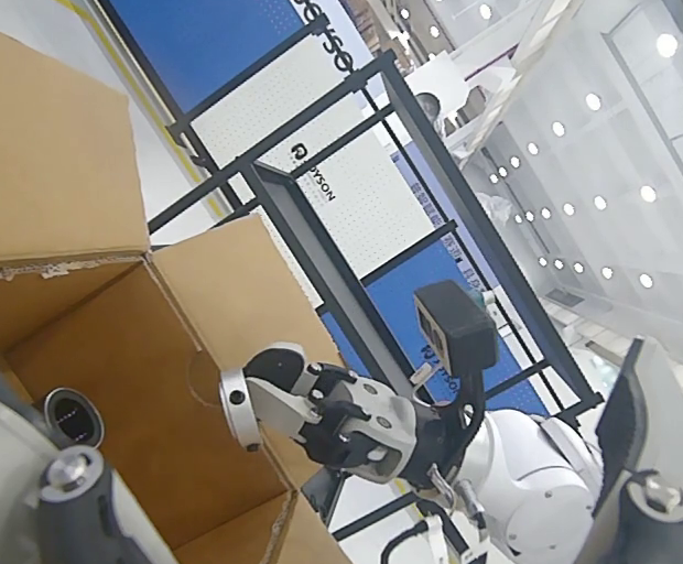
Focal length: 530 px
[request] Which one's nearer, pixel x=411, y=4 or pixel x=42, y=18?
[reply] Pixel x=42, y=18
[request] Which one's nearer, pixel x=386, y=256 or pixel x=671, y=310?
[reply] Pixel x=386, y=256
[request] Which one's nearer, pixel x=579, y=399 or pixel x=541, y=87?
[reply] Pixel x=579, y=399
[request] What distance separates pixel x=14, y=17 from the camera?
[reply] 7.5 ft
